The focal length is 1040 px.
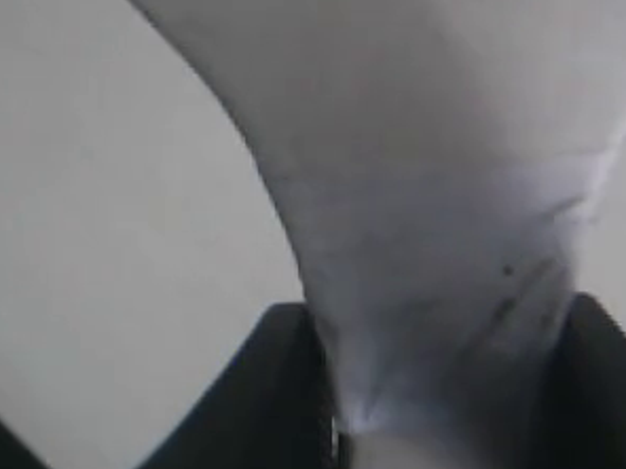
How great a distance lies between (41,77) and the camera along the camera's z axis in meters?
0.251

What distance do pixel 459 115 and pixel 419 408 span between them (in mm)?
28

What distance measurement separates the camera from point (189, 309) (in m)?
0.268

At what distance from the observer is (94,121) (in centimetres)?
25.3

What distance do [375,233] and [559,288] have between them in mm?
17

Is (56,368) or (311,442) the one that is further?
(56,368)

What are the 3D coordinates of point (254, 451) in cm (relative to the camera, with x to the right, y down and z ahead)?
(-0.5, 1.7, 8.9)

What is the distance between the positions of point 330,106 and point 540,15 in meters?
0.019

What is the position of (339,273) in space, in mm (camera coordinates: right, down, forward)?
(2, 3, 93)

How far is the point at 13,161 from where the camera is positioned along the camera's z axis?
0.262 metres

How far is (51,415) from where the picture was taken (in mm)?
289

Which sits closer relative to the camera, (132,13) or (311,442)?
(311,442)

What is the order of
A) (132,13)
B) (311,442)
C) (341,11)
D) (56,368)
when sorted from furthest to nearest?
(56,368)
(132,13)
(311,442)
(341,11)

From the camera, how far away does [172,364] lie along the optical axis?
275 millimetres

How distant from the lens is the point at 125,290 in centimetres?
27.0

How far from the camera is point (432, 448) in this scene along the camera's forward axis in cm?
9.9

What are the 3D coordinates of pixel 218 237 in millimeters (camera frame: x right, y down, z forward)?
(-23, 0, 259)

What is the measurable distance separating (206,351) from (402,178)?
18.9 cm

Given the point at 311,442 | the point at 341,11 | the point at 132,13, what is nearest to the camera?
the point at 341,11

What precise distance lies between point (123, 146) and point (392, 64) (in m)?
0.177

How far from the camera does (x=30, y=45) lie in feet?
0.817

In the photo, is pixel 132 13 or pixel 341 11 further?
pixel 132 13
